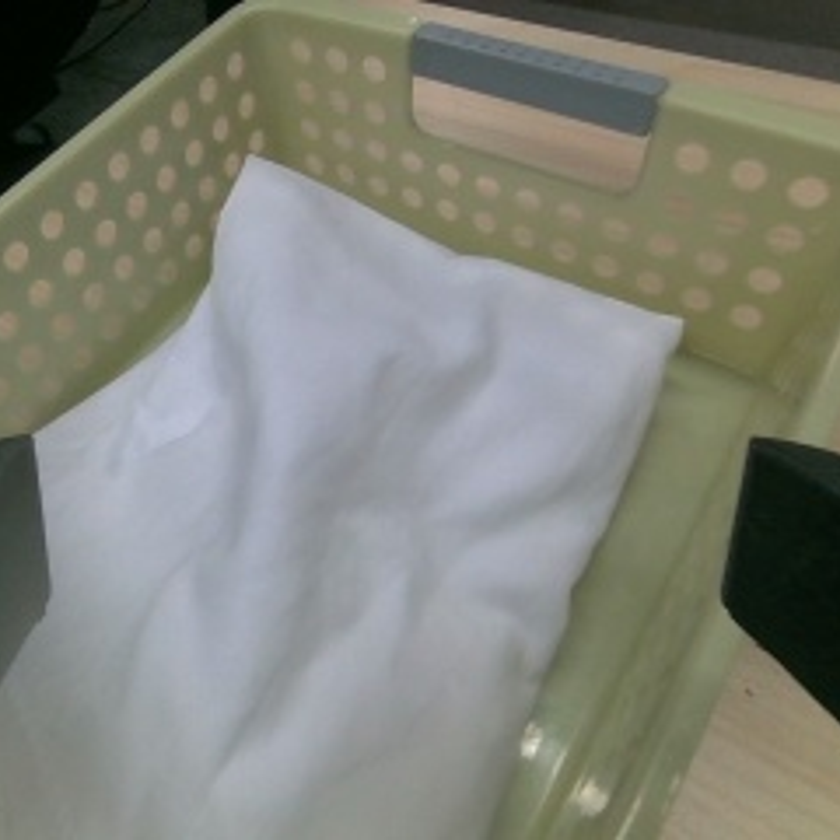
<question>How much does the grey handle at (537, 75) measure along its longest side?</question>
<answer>Estimated 7.8 cm.</answer>
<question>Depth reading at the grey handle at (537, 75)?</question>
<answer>It's about 22.2 cm away.</answer>
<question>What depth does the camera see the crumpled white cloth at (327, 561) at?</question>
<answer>About 18.0 cm from the camera.</answer>
